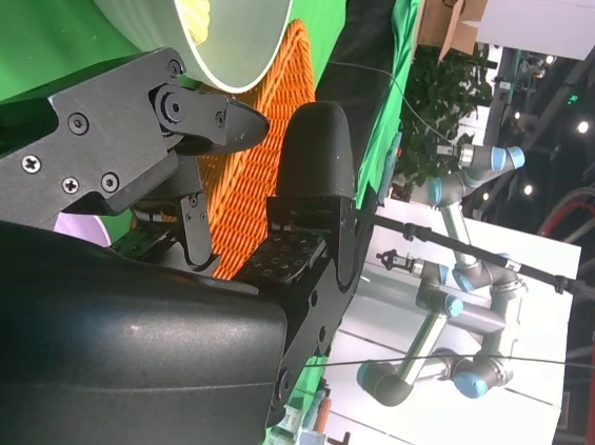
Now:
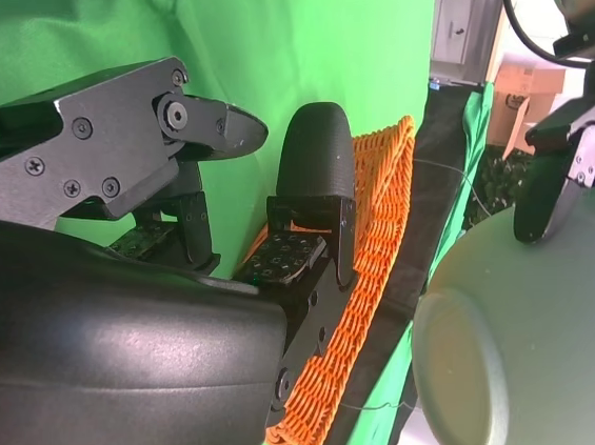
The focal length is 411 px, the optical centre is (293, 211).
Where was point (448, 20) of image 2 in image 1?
out of view
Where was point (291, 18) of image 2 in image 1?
out of view
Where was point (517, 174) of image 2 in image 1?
[458, 75]
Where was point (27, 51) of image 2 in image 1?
out of view
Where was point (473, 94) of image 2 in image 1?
out of view
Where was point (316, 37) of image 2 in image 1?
out of view
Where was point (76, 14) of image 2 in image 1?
out of view
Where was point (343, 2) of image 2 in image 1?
out of view
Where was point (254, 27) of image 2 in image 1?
out of view
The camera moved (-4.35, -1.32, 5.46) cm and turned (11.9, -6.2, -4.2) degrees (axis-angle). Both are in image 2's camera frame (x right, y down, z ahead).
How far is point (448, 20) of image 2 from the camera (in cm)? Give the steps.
Same point in image 1: out of view, so can't triangulate
Estimated depth ≈ 201.6 cm
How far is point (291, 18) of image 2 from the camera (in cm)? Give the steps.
Same point in image 1: out of view, so can't triangulate
Estimated depth ≈ 30.7 cm
